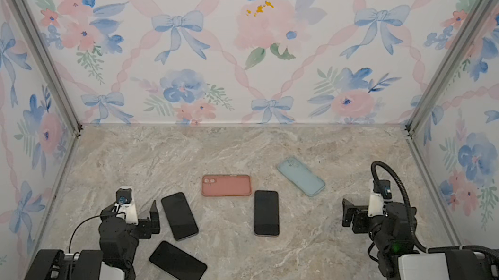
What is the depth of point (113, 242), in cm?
70.3
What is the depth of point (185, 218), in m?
0.998
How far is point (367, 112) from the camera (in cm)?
123.0
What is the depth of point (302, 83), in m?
1.134
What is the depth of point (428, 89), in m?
1.134
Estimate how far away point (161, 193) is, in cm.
106.3
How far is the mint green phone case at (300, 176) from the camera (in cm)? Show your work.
Opposite edges: (280, 160), (320, 191)
Actual span ≈ 15.9 cm
Span in the image = √((320 − 280)² + (191 − 160)²) = 51 px
Focal length ≈ 350 px
Depth = focal length × actual span ÷ span in the image = 350 × 15.9 ÷ 51 = 109.1 cm
